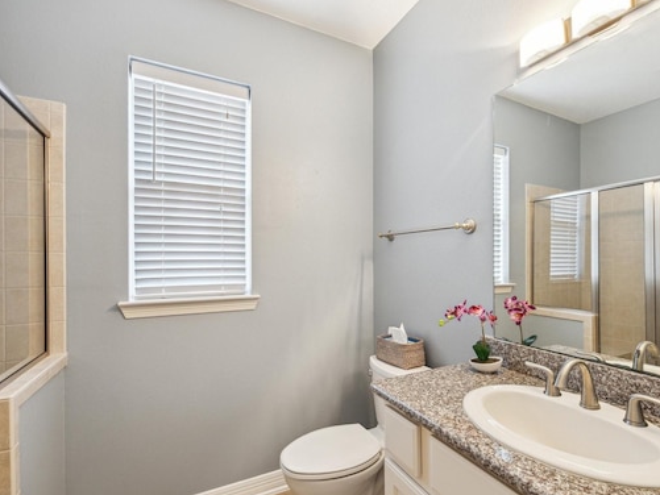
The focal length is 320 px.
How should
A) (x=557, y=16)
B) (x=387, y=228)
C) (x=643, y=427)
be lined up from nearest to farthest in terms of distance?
1. (x=643, y=427)
2. (x=557, y=16)
3. (x=387, y=228)

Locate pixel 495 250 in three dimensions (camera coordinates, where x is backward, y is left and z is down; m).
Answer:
(-1.25, -0.65, 0.02)

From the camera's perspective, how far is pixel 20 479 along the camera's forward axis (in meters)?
0.98

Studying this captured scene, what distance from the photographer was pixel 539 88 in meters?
1.14

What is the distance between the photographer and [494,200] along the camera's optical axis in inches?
49.9

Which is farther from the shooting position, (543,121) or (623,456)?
(543,121)

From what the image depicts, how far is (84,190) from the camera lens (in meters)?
1.42

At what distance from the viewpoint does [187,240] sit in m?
1.61

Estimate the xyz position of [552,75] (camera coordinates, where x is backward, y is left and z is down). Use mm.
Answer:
(-1100, -757, -579)

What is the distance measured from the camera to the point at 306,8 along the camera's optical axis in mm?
1762

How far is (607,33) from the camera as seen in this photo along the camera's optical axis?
3.13 feet

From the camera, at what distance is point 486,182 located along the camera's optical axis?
4.29 feet

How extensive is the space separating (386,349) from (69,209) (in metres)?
1.59

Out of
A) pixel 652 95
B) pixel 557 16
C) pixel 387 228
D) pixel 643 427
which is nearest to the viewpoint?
pixel 643 427

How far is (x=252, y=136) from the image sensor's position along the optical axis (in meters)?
1.74

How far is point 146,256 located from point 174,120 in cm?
68

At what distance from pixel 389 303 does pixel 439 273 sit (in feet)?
1.49

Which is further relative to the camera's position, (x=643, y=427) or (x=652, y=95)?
(x=652, y=95)

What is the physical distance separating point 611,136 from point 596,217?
241 mm

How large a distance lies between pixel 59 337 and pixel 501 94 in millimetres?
2050

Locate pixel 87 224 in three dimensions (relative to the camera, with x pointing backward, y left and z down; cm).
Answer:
(-142, 105, -10)

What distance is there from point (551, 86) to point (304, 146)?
1177 mm

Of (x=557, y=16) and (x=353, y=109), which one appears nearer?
(x=557, y=16)
